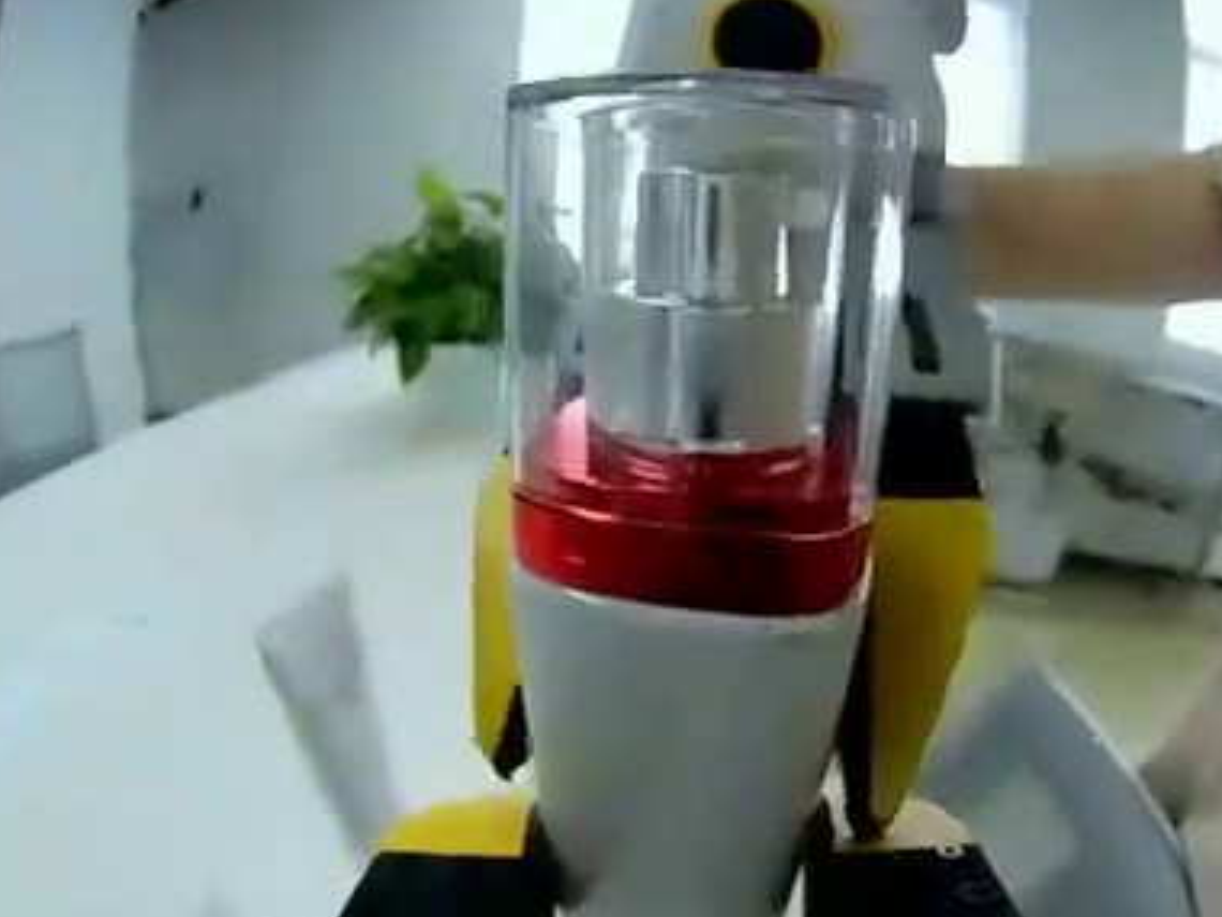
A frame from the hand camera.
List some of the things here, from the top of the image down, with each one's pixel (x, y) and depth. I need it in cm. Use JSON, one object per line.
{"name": "clear plastic container", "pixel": [705, 271], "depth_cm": 5.2}
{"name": "green potted plant", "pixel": [432, 294], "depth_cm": 88.7}
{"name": "white tube", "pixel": [313, 651], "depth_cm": 23.7}

